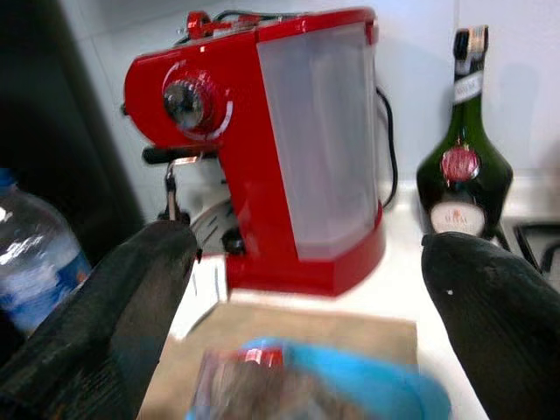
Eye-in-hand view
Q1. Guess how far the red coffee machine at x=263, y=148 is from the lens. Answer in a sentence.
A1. Seen from the camera, the red coffee machine at x=263, y=148 lies at a depth of 33.7 centimetres.

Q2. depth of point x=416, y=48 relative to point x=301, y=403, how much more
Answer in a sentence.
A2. Measured from the camera, point x=416, y=48 sits behind point x=301, y=403 by 25.7 centimetres.

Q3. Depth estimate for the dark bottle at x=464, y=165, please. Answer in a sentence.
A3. The distance from the camera to the dark bottle at x=464, y=165 comes out to 37.5 centimetres.

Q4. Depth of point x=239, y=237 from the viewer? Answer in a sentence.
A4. In this image, the depth of point x=239, y=237 is roughly 43.7 centimetres.

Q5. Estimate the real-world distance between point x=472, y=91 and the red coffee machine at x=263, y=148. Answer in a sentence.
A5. Going straight from point x=472, y=91 to the red coffee machine at x=263, y=148 covers 22.3 centimetres.

